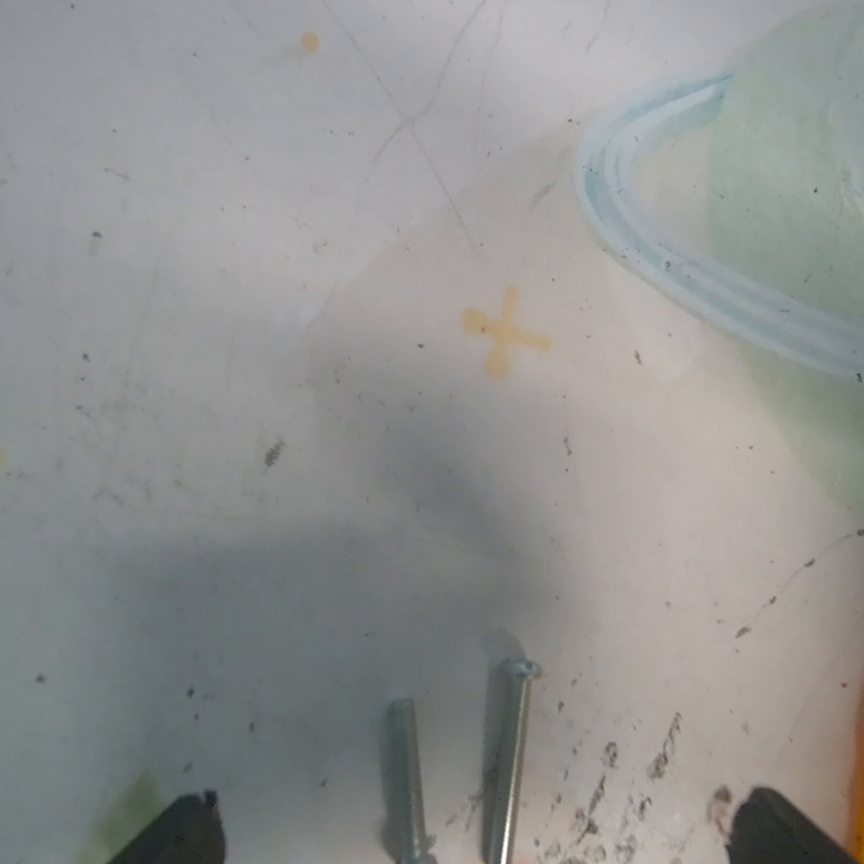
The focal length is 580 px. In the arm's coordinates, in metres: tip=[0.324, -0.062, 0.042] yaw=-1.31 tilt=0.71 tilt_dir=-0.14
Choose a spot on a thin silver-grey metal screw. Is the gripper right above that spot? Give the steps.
Thin silver-grey metal screw: pixel (518, 670)
Going straight down, the gripper lands at: (426, 746)
Offset right in the picture: about 0.022 m
Offset up in the picture: about 0.015 m
Picture right, in the arm's axes = (cos(yaw), sin(yaw)) = (cos(-1.31), sin(-1.31)) = (0.258, -0.966)
Picture up, in the arm's axes = (-sin(yaw), cos(yaw)) = (0.966, 0.258)
Move = offset right * picture right + offset up * picture up = 0.022 * (0.258, -0.966) + 0.015 * (0.966, 0.258) = (0.020, -0.017) m
Target = tip + move = (0.324, -0.062) + (0.020, -0.017) = (0.344, -0.079) m
Distance to move = sqrt(0.020^2 + (-0.017)^2) = 0.026 m
Lined up (within 0.02 m)? 0.026 >= 0.02, so no
